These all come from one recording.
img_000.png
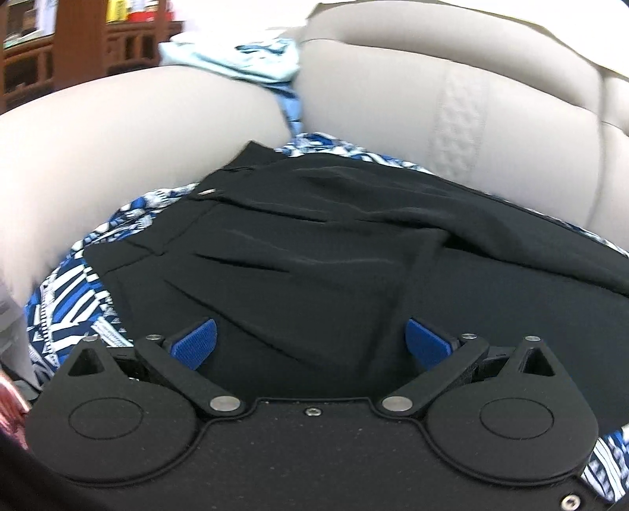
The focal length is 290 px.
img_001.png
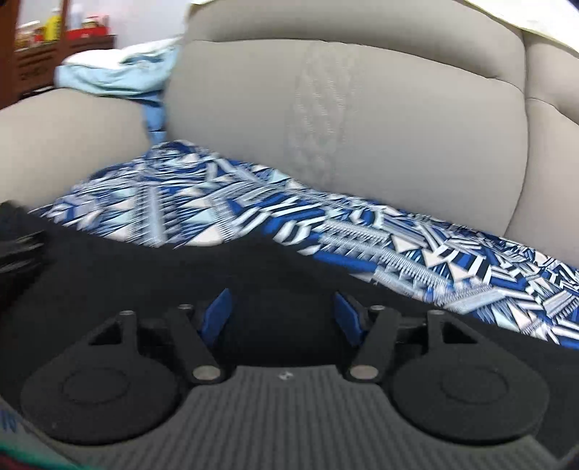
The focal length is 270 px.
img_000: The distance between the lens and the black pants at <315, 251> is 228 millimeters.
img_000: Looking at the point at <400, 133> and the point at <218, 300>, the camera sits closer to the point at <218, 300>.
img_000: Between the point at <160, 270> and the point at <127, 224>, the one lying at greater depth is the point at <127, 224>.
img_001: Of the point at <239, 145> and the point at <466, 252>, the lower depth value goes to the point at <466, 252>.
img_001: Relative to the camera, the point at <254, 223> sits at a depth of 269 millimeters.
